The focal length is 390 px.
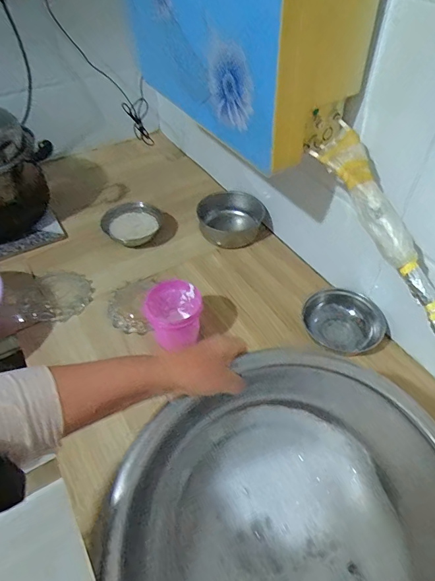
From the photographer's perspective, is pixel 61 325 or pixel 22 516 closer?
pixel 61 325

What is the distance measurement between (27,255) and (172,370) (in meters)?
0.654

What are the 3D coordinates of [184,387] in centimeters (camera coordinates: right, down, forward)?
(-3.2, 9.2, 37.4)

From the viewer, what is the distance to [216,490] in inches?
18.94

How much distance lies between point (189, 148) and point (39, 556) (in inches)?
47.88

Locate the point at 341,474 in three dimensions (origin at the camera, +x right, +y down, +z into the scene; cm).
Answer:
(15.8, 23.5, 50.3)

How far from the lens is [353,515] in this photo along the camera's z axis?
0.483 metres

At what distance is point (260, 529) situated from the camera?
46.9 centimetres

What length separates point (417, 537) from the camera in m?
0.461

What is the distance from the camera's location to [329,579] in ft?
1.471

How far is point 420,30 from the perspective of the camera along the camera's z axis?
1.498 ft

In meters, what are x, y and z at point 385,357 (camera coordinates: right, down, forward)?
(0.305, 0.122, 0.716)

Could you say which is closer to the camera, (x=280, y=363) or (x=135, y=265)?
(x=280, y=363)

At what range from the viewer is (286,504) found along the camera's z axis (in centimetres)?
48.4

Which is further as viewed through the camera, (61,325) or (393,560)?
(61,325)

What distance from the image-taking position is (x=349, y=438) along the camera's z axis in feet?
1.709

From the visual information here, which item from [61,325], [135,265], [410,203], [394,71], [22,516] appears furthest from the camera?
[22,516]

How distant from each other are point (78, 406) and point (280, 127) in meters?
0.412

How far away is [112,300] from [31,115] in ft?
2.382

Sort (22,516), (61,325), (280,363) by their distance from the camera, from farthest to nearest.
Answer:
(22,516) > (61,325) > (280,363)

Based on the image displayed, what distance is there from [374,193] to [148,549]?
0.519 meters

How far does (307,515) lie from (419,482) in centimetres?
13.8

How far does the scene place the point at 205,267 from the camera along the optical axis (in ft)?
2.892
